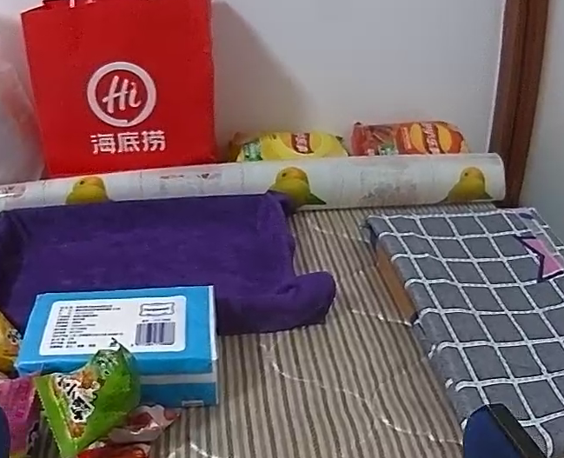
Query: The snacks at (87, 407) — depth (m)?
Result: 0.316 m
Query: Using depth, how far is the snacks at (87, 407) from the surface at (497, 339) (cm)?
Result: 34.0 cm
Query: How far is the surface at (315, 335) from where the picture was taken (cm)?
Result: 48.6 cm
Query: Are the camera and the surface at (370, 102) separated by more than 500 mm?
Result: yes
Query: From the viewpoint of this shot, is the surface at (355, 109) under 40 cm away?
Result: no
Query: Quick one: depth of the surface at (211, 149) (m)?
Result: 0.672 m
